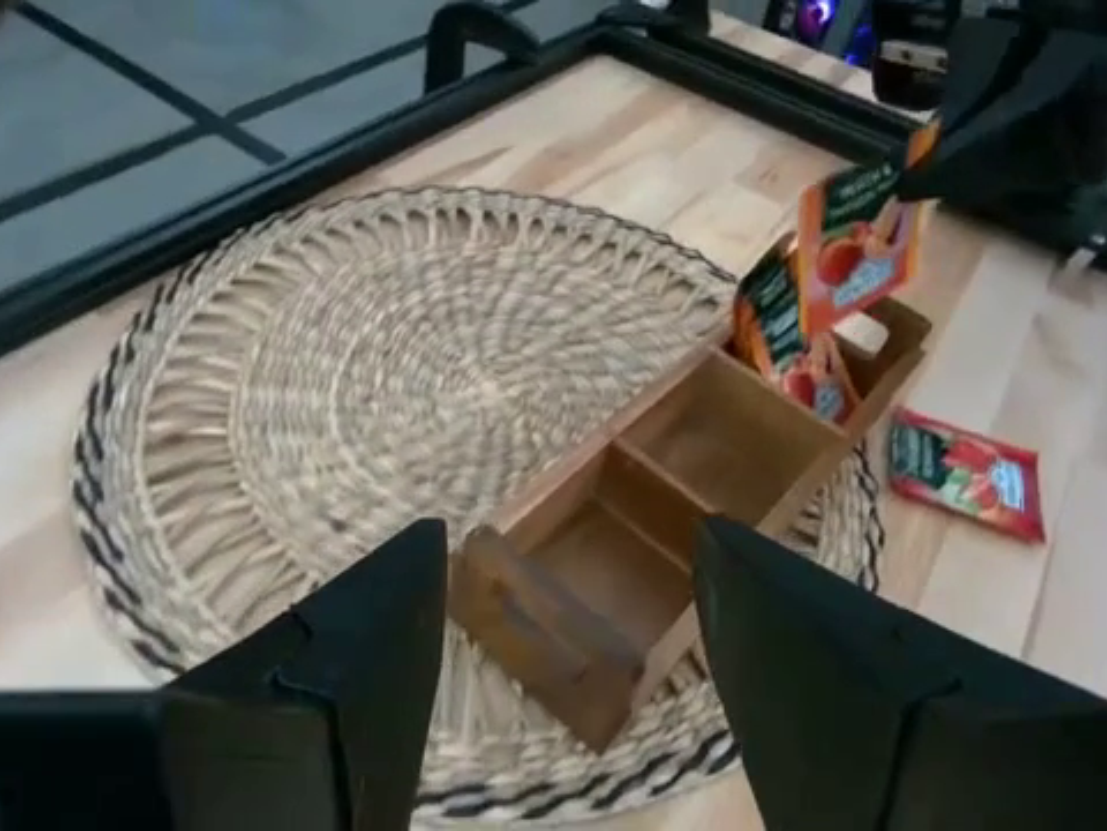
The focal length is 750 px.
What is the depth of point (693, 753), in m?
0.269
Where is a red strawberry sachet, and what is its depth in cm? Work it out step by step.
Pixel: (960, 472)
Endpoints: (889, 450), (1038, 499)
Apparent size = √((1038 - 889)² + (499 - 450)²) = 157 px
True size ≈ 7.6 cm
Depth = focal length × true size / apparent size = 750 × 7.6 / 157 = 36.3 cm
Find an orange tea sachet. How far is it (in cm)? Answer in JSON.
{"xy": [859, 227], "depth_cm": 30.5}
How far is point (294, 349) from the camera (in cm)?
37.4
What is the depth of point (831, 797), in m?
0.070
